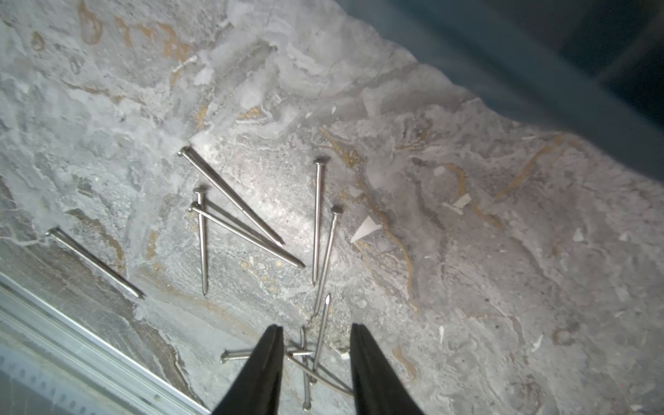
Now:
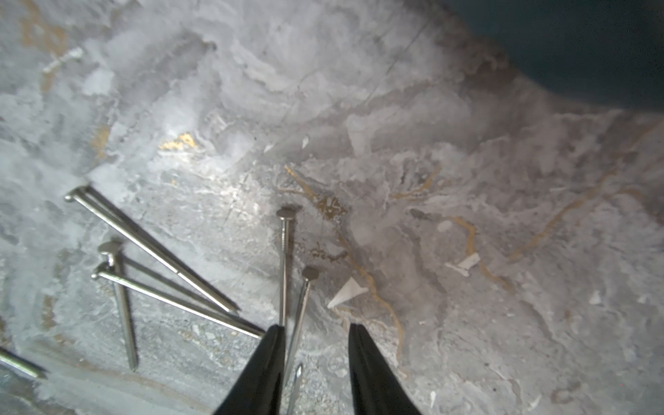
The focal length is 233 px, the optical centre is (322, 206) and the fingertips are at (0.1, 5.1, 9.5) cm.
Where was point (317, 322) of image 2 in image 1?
[342, 255]
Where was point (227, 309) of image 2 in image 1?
[274, 243]
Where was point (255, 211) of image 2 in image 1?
[298, 162]
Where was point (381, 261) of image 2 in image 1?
[391, 201]
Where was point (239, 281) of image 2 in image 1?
[285, 219]
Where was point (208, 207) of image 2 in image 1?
[266, 160]
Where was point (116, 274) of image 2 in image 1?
[202, 210]
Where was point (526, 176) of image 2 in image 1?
[500, 128]
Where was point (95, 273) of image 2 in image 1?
[187, 210]
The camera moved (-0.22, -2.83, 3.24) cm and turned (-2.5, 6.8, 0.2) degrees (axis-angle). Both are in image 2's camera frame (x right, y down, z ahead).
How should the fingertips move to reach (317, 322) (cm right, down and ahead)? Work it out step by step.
Same point in image 1: (342, 255)
Lens distortion: small
Without the rotation = (342, 255) rotated by (2.5, -6.8, -0.2) degrees = (314, 244)
Shift in y = 244 − 322 = -78 px
Pixels from centre = 244 − 206 = 38 px
Depth = (focal length × move down − pixels from centre × move ahead) / shift = (233 × (-2.83) − 38 × 3.24) / (-78) = (-659.39 − 123.12) / (-78) = -782.51 / (-78) = 10.0 cm
Right of the camera ≈ -0.2 cm
Down from the camera ≈ 4.7 cm
Offset = (right, down, depth) − fingertips = (-0.2, 4.7, 10.0) − (0.1, 5.1, 9.5) = (-0.3, -0.4, 0.5) cm
Between the fingers? maybe
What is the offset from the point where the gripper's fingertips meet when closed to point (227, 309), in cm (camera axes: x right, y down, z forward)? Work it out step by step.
Same point in image 1: (274, 243)
Lens distortion: small
Without the rotation = (274, 243) rotated by (2.5, -6.8, -0.2) degrees = (245, 234)
Shift in y = 234 − 309 = -75 px
Pixels from centre = 234 − 206 = 28 px
Depth = (focal length × move down − pixels from centre × move ahead) / shift = (233 × (-2.83) − 28 × 3.24) / (-75) = (-659.39 − 90.72) / (-75) = -750.11 / (-75) = 10.0 cm
Right of the camera ≈ -4.1 cm
Down from the camera ≈ 4.2 cm
Offset = (right, down, depth) − fingertips = (-4.1, 4.2, 10.0) − (0.1, 5.1, 9.5) = (-4.2, -0.9, 0.5) cm
Between the fingers? maybe
